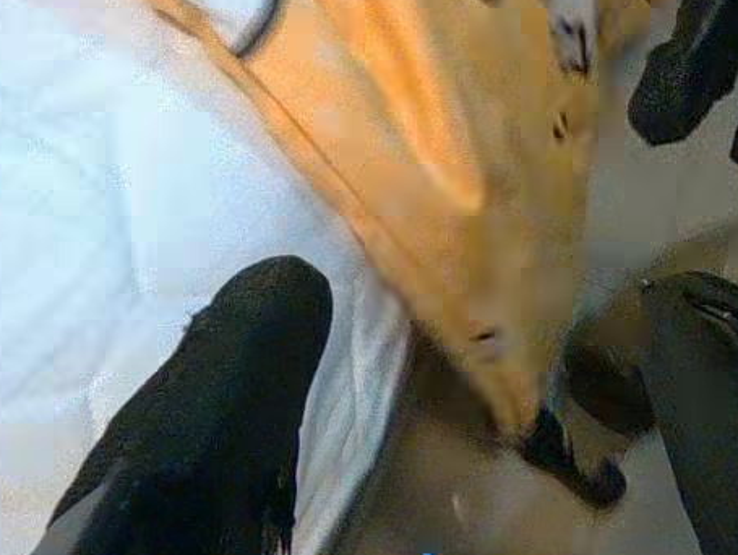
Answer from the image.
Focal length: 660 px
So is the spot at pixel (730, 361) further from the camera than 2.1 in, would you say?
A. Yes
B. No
A
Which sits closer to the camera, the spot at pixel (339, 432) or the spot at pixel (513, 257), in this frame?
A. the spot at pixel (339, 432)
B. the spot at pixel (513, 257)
A
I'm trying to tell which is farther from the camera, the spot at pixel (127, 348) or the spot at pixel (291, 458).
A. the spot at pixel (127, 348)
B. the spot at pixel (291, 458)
A
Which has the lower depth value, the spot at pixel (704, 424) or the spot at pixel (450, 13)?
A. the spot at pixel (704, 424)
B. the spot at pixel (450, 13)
A
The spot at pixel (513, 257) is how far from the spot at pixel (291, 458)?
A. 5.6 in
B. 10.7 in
B
